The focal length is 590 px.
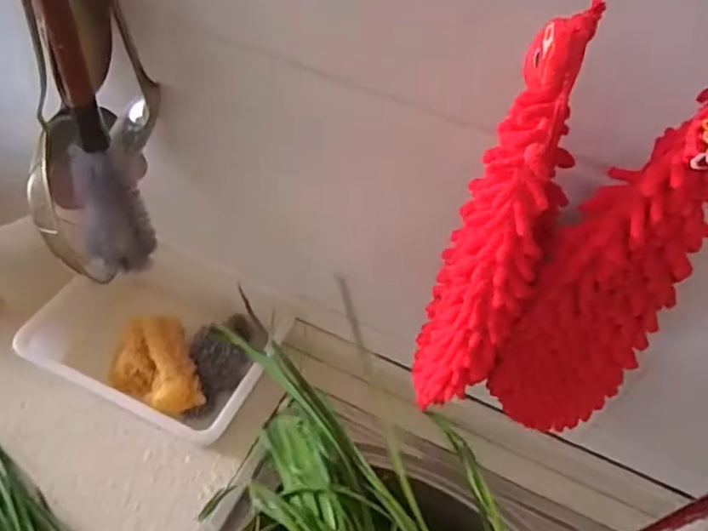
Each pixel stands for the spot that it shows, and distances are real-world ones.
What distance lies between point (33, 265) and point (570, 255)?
0.607 metres

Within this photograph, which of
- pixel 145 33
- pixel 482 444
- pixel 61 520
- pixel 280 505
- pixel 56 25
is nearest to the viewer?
pixel 56 25

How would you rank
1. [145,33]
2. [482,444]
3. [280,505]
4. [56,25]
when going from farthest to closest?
[482,444] → [145,33] → [280,505] → [56,25]

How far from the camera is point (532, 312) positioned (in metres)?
0.408

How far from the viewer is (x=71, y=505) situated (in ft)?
2.001

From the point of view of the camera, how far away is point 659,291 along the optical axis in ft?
1.222

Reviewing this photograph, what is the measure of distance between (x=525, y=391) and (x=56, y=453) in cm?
50.0

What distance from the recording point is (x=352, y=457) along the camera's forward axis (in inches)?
20.20

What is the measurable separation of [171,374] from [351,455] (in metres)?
0.239

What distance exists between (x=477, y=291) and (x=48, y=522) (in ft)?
1.616

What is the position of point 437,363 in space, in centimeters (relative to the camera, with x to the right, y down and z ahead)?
(6.2, 7.3, 43.6)

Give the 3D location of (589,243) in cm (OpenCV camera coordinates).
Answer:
(14.1, -1.3, 35.2)

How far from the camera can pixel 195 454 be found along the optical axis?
0.651 m

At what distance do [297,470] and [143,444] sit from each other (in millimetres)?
229

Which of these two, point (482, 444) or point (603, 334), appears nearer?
point (603, 334)

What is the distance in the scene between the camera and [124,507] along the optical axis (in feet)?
2.007

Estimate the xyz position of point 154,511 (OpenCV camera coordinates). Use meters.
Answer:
(-0.207, 0.255, 0.612)

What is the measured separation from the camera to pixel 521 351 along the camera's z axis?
43.2 cm

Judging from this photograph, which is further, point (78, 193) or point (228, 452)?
point (228, 452)

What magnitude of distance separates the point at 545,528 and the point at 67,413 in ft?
1.790

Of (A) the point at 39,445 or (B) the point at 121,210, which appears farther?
(A) the point at 39,445

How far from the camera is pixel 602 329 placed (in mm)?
400

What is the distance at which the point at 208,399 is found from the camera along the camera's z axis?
0.671 meters
